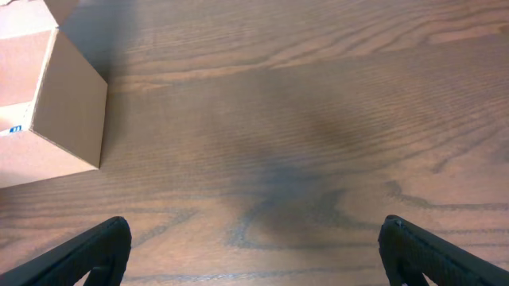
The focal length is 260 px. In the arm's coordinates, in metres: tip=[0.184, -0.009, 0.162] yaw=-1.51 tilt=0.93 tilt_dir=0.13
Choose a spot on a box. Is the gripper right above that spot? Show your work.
Box: pixel (53, 87)
Where the gripper would land: (268, 263)
Error right in the image ≈ -0.207 m
Error up in the image ≈ 0.153 m
Image right, in the arm's axes = (cos(yaw), sin(yaw)) = (cos(-1.51), sin(-1.51)) = (0.061, -0.998)
Image up, in the arm's axes = (-sin(yaw), cos(yaw)) = (0.998, 0.061)
Move = error right * image right + error up * image up = -0.207 * (0.061, -0.998) + 0.153 * (0.998, 0.061) = (0.140, 0.216) m
Target = tip + move = (0.184, -0.009) + (0.140, 0.216) = (0.324, 0.207) m
Length of the move = sqrt(0.140^2 + 0.216^2) = 0.257 m
Lined up (within 0.02 m)? 0.257 >= 0.02, so no
